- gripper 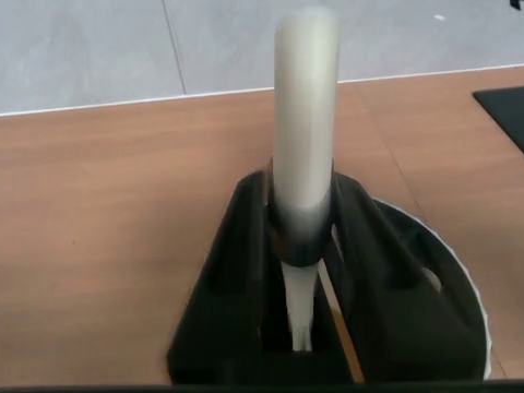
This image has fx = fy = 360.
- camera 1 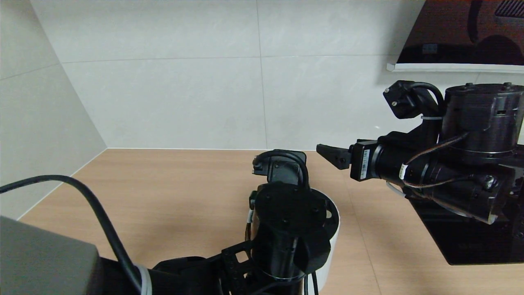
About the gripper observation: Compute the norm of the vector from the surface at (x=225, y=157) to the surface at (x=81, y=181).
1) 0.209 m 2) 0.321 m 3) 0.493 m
1
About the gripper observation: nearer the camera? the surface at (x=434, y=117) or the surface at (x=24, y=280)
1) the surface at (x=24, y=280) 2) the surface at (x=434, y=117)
1
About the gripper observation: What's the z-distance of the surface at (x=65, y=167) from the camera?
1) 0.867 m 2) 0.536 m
2
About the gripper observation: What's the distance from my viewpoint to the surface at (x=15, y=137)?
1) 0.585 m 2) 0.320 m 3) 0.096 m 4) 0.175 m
1
